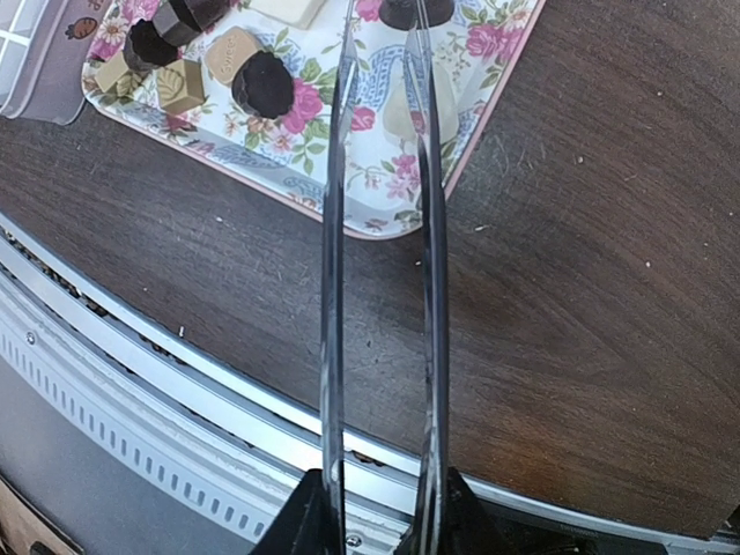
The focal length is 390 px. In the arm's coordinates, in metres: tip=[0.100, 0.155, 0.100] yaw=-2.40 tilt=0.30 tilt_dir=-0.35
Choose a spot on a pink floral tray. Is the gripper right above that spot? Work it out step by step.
Pink floral tray: pixel (279, 156)
Spot straight below the gripper: (408, 358)
Gap right in the picture ≈ -0.057 m
Gap up in the picture ≈ 0.095 m
Picture right, in the arm's axes = (cos(yaw), sin(yaw)) = (cos(-2.40), sin(-2.40)) = (-0.737, -0.675)
Picture up, in the arm's axes = (-sin(yaw), cos(yaw)) = (0.675, -0.737)
Move = gap right · picture right + gap up · picture up = -0.057 · (-0.737, -0.675) + 0.095 · (0.675, -0.737) = (0.106, -0.032) m
Target = tip + move = (0.100, 0.155) + (0.106, -0.032) = (0.206, 0.123) m
Length of the move = √(0.106² + (-0.032)²) = 0.111 m
Lined up (within 0.02 m)? 0.111 ≥ 0.02, so no
